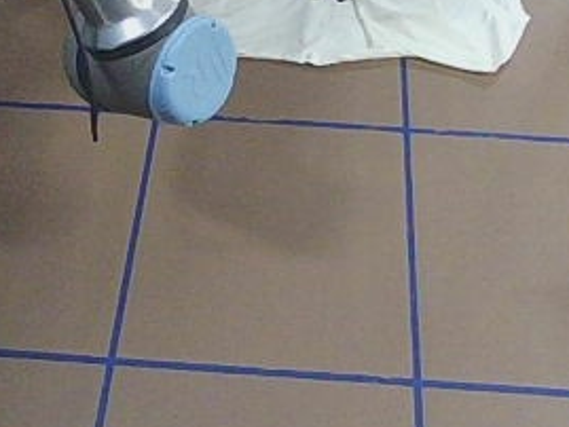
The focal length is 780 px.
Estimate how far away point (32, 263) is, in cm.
110.4
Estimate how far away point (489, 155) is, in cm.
121.5
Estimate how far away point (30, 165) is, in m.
1.198
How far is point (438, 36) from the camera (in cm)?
135.5
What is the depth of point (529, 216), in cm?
114.9
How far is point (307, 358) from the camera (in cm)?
102.7
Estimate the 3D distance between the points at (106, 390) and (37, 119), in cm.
46.2
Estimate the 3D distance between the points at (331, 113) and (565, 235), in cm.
39.7
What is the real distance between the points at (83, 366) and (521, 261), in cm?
62.0
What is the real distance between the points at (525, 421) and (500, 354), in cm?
8.8
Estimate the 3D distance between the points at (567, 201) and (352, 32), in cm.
45.8
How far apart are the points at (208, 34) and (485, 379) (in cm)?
58.2
